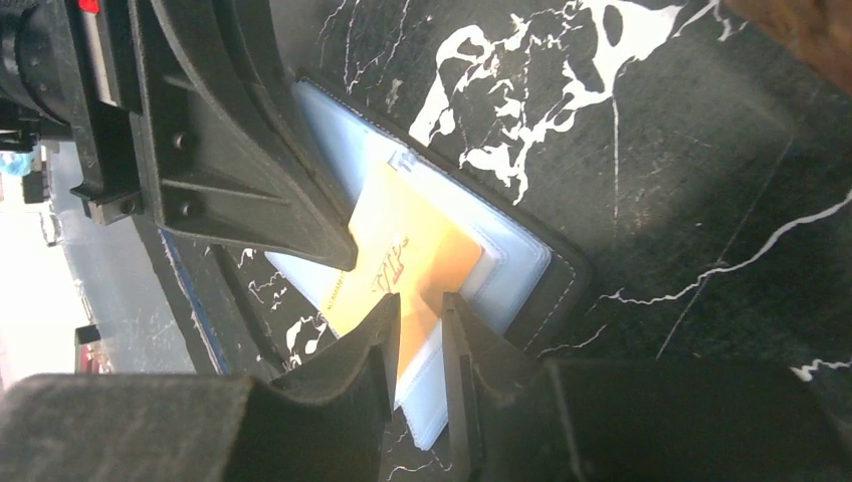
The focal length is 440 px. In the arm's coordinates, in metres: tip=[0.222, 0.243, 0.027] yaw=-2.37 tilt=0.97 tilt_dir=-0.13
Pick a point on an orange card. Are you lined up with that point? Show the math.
Orange card: pixel (418, 255)
Spot straight below the gripper: (433, 297)
Error right in the image ≈ -0.007 m
Error up in the image ≈ 0.015 m
Image right, in the arm's axes = (cos(yaw), sin(yaw)) = (cos(-2.37), sin(-2.37)) = (-0.717, -0.697)
Image up, in the arm's axes = (-sin(yaw), cos(yaw)) = (0.697, -0.717)
Move = error right × image right + error up × image up = -0.007 × (-0.717, -0.697) + 0.015 × (0.697, -0.717) = (0.015, -0.006) m
Target = tip + move = (0.222, 0.243) + (0.015, -0.006) = (0.237, 0.237) m
Distance to move = √(0.015² + (-0.006)²) = 0.016 m
Lined up (within 0.02 m)? 0.016 < 0.02, so yes
